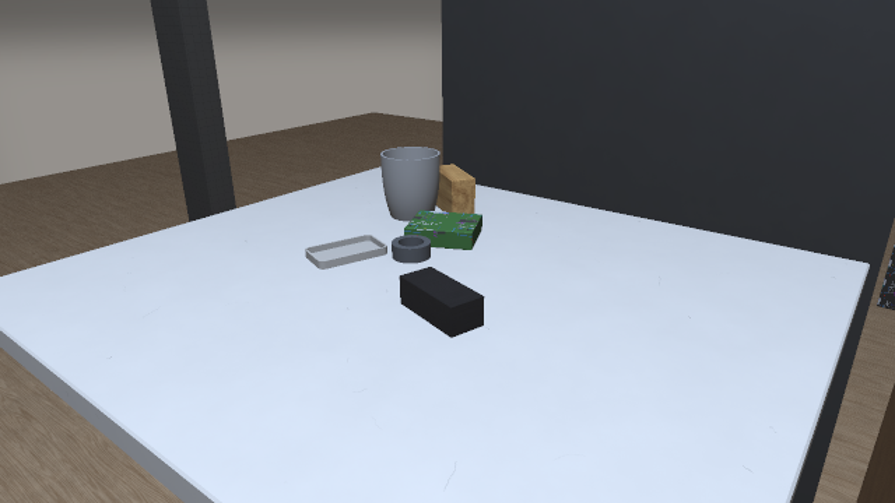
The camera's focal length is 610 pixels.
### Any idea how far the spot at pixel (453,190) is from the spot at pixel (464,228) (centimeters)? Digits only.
10

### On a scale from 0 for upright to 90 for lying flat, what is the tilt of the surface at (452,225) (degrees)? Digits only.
88

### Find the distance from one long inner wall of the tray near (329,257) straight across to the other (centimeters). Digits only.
5

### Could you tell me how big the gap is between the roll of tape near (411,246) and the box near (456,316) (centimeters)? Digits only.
9

